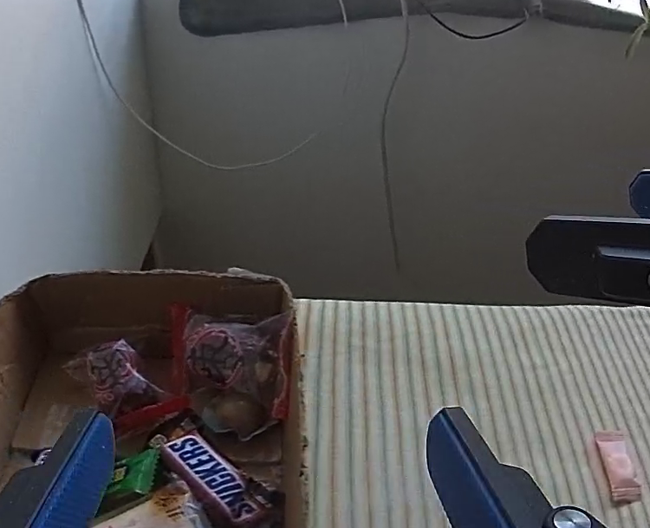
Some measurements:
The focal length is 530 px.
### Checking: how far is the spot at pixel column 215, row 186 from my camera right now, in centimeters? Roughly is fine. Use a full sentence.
The distance from the camera to the spot at pixel column 215, row 186 is 68 centimeters.

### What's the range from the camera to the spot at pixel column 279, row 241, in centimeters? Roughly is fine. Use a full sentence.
The spot at pixel column 279, row 241 lies at roughly 73 centimeters from the camera.

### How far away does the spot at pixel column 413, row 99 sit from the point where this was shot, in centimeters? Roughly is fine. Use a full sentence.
The spot at pixel column 413, row 99 sits 62 centimeters from the camera.

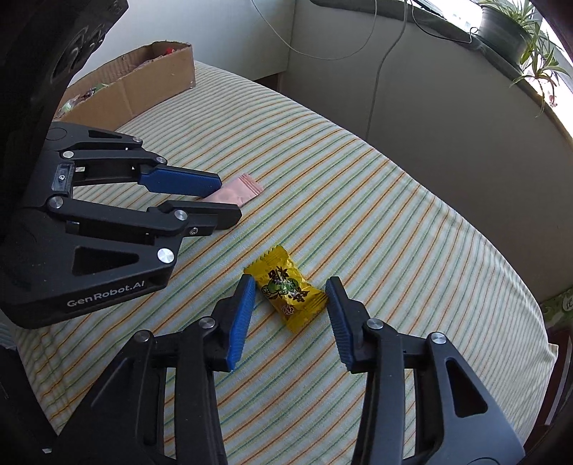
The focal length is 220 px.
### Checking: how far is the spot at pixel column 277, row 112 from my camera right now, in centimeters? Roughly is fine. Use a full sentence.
The distance from the camera to the spot at pixel column 277, row 112 is 21 centimeters.

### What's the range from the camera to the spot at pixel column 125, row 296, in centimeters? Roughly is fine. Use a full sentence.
The spot at pixel column 125, row 296 lies at roughly 6 centimeters from the camera.

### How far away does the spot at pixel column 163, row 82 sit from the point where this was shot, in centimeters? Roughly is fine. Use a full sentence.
The spot at pixel column 163, row 82 sits 20 centimeters from the camera.

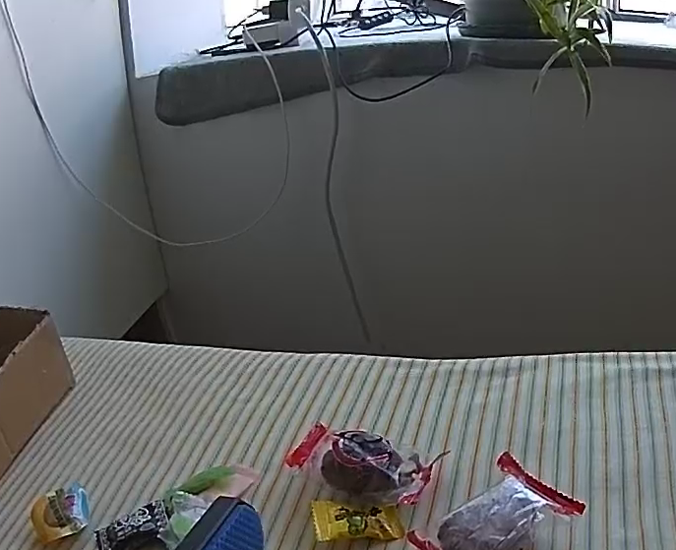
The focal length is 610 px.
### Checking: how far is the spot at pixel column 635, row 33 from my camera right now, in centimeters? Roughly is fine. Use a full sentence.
The distance from the camera to the spot at pixel column 635, row 33 is 66 centimeters.

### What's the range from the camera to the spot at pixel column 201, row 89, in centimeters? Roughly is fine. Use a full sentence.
The spot at pixel column 201, row 89 lies at roughly 76 centimeters from the camera.

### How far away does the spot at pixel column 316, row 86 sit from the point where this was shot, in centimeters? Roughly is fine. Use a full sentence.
The spot at pixel column 316, row 86 sits 71 centimeters from the camera.

